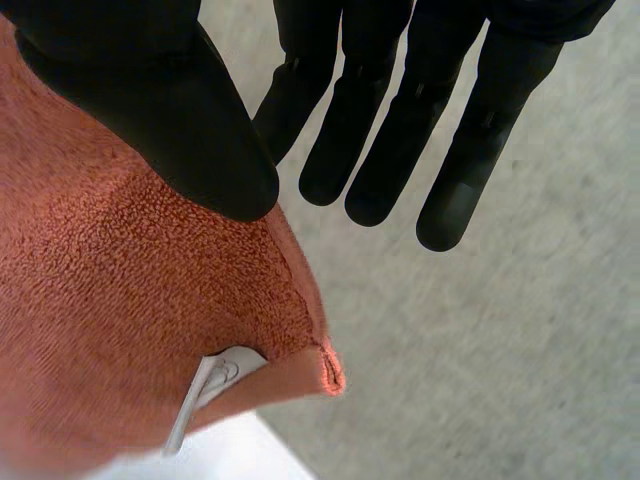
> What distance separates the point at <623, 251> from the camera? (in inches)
~22.8 in
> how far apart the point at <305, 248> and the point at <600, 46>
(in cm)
~53.5 cm
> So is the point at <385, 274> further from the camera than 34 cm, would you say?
yes
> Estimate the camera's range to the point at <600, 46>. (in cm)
~57.2 cm
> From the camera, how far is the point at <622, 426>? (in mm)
~589 mm
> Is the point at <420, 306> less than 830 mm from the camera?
yes
